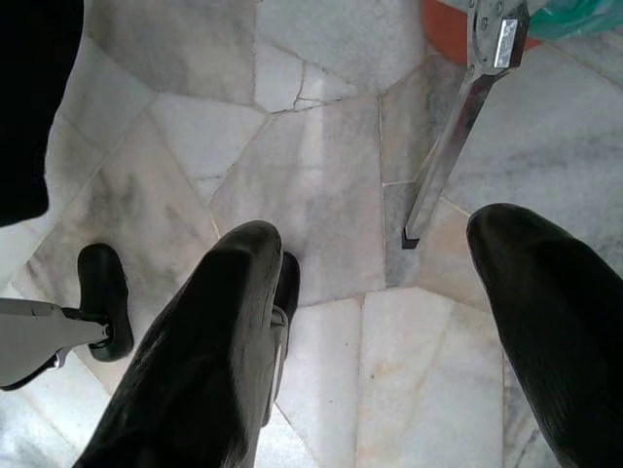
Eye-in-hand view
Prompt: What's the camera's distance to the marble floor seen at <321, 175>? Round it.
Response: 0.63 m

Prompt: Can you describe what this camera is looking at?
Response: The camera looks down at a floor of irregular pale stone pieces, with two dark gripper fingers reaching in from the bottom. A metal leg with a dark tip stands near an orange-red object and some green plastic at the top right. Dark rounded shapes and a pale grey part show on the left.

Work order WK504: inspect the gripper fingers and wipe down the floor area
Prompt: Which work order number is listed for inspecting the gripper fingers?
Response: The work order number is WK504.

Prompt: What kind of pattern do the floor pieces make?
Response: The floor is a patchwork of irregular, angular stone pieces with grey veining.

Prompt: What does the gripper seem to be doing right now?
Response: Hovering open above the floor

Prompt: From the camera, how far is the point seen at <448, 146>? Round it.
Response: 0.42 m

